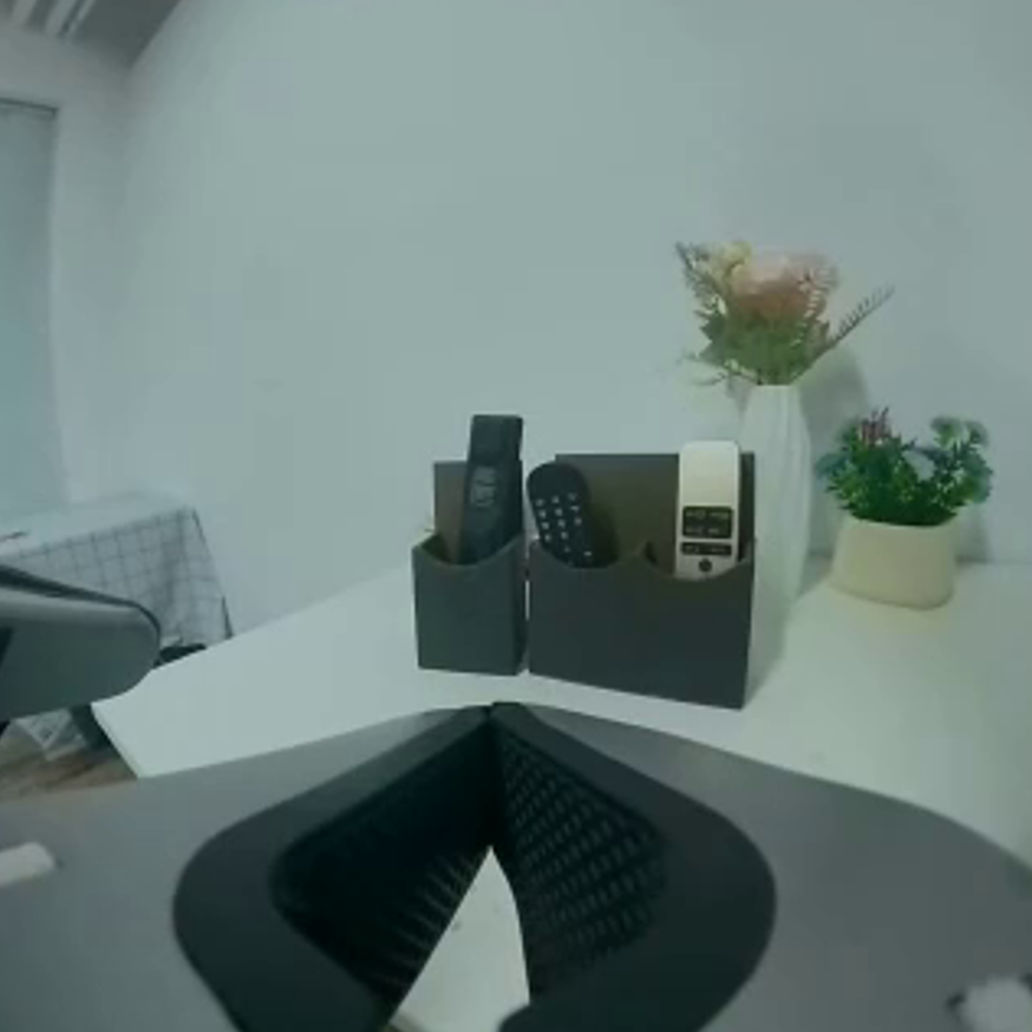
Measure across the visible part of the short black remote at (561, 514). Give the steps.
True size ≈ 7.7 cm
Opposite edges: (552, 461), (570, 564)
Apparent size = sqrt((570 - 552)^2 + (564 - 461)^2) = 105 px
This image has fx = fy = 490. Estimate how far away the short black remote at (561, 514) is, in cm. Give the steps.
Distance from the camera = focal length * true size / apparent size = 490 * 7.7 / 105 = 35.9 cm
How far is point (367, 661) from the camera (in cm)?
40.5
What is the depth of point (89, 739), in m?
1.259
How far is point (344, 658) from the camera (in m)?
0.411
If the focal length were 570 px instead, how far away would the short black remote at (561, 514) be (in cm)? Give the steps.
Distance from the camera = focal length * true size / apparent size = 570 * 7.7 / 105 = 41.8 cm
